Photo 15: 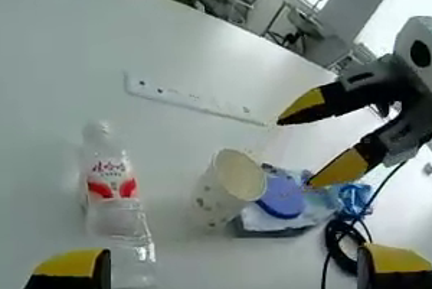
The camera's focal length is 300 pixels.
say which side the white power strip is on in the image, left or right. left
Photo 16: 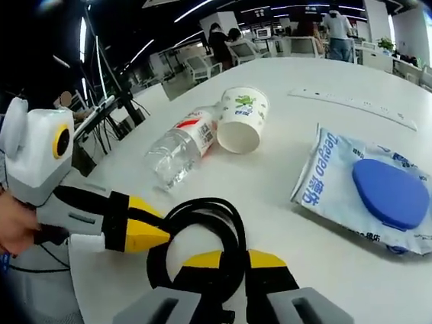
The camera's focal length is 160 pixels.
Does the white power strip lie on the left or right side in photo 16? right
